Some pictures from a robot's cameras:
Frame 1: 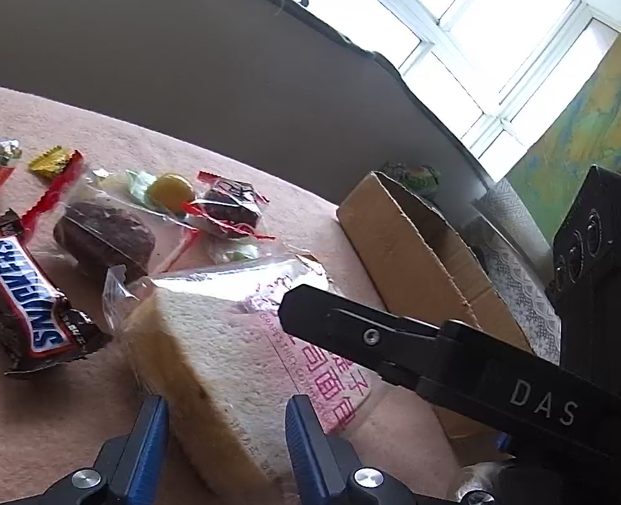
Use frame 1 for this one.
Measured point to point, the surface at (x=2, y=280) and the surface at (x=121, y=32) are 24.8 in apart.
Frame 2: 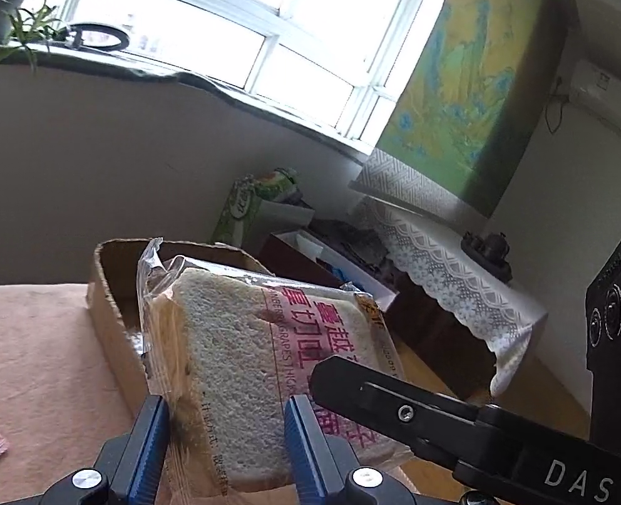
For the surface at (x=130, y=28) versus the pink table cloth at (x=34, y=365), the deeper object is the surface at (x=130, y=28).
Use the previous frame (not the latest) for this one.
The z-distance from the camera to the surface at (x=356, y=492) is 2.9 in.
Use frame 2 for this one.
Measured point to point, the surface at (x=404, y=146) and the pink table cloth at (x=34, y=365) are 48.6 in apart.
